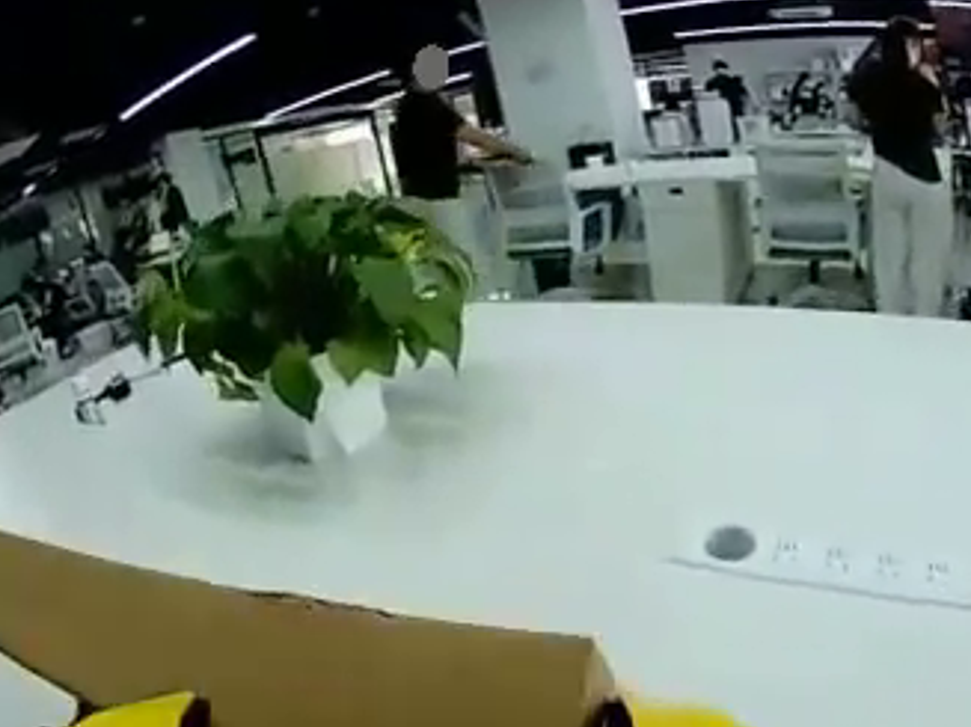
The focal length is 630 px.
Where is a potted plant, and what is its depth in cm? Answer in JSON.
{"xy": [298, 307], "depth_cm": 58.7}
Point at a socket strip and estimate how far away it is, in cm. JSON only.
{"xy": [734, 547], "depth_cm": 41.1}
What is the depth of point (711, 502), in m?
0.47
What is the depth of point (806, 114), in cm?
420.7
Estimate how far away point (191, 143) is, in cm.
576.2
